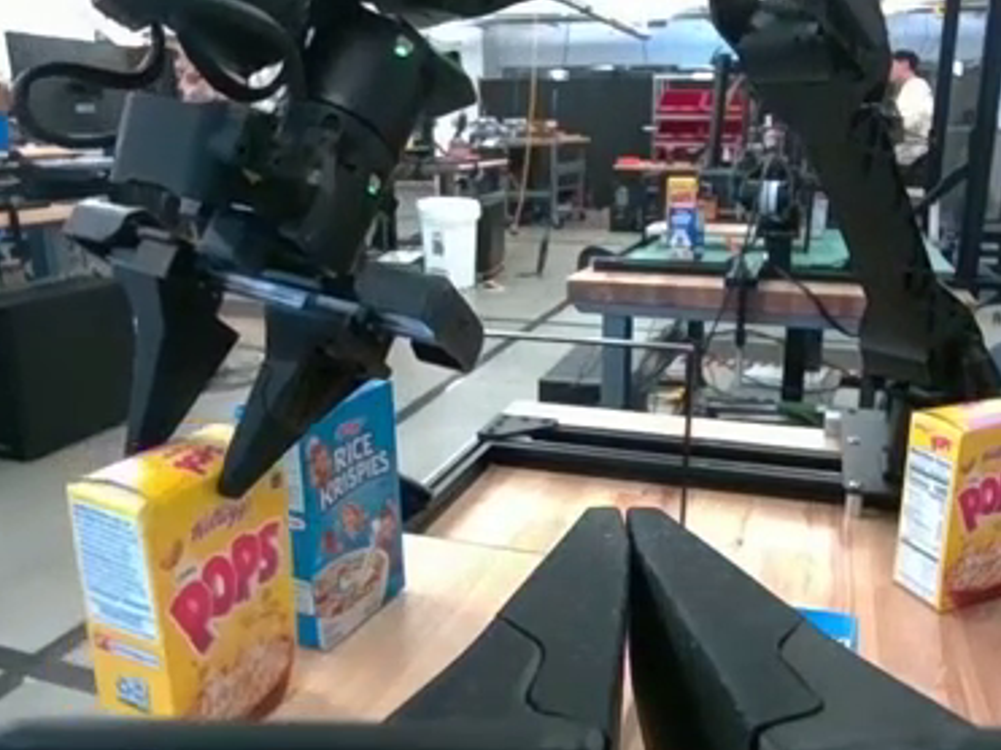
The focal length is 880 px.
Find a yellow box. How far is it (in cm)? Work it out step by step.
Location: (179, 549)
Edge pixels: (85, 590), (289, 564)
Span in the image = √((289 − 85)² + (590 − 564)²) = 206 px
True span ≈ 8.1 cm
Depth = focal length × true span / span in the image = 880 × 8.1 / 206 = 34.6 cm
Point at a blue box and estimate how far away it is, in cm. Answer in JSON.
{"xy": [341, 462], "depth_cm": 42.4}
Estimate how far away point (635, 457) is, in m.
0.778
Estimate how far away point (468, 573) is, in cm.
51.1
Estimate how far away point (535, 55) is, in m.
5.090
